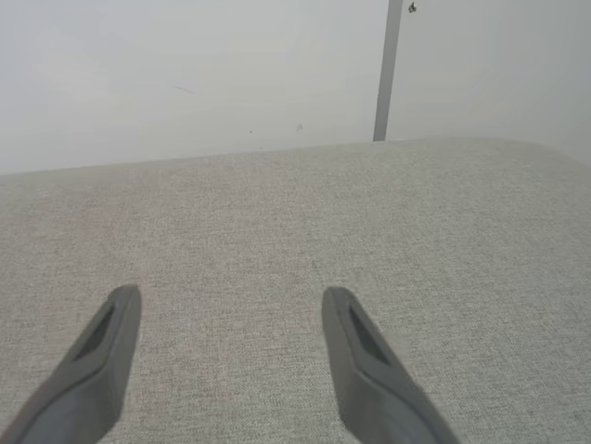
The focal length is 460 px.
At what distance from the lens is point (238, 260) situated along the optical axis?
0.268 metres

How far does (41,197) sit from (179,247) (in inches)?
5.60

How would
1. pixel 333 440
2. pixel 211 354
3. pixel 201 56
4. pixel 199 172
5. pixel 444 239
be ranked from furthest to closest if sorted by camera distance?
1. pixel 201 56
2. pixel 199 172
3. pixel 444 239
4. pixel 211 354
5. pixel 333 440

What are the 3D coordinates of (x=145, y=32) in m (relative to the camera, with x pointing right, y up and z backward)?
(-0.170, 0.216, -0.505)

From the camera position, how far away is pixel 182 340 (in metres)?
0.217

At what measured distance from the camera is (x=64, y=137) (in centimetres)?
54.5

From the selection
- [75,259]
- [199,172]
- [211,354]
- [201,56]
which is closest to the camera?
[211,354]

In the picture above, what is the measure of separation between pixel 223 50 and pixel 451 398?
0.455 m

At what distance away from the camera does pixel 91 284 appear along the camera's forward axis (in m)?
0.244

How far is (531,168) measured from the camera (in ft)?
1.330

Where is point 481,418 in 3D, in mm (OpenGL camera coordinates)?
(74, -79, -198)

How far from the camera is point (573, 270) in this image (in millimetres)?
280

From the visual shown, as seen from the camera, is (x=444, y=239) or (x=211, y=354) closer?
(x=211, y=354)

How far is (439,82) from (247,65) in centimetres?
29.6

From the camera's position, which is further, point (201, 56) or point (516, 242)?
point (201, 56)

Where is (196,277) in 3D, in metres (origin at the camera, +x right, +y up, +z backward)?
(-0.055, -0.031, -0.253)

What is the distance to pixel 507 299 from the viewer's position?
0.840ft

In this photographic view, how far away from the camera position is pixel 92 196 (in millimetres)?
332

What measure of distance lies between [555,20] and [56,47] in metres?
0.657

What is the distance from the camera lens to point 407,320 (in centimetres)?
23.7

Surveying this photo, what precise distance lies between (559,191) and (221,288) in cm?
26.6

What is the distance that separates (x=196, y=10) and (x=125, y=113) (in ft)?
0.486

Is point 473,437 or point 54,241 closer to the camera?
point 473,437
